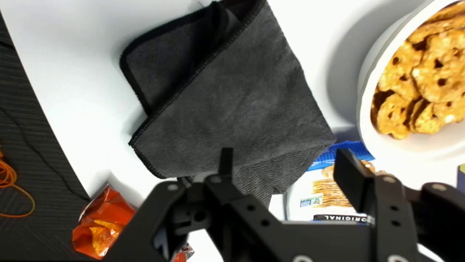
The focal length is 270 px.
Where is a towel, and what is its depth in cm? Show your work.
Position in the image: (232, 105)
Opposite edges: (136, 153), (303, 73)
Apparent size = √((303 − 136)² + (153 − 73)²) = 185 px
Physical size ≈ 16.6 cm
Depth = focal length × physical size ÷ apparent size = 270 × 16.6 ÷ 185 = 24.2 cm
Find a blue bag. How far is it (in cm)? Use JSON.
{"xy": [323, 187], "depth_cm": 27.5}
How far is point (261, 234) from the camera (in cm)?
8.1
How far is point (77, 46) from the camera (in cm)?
21.2
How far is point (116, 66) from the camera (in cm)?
22.3
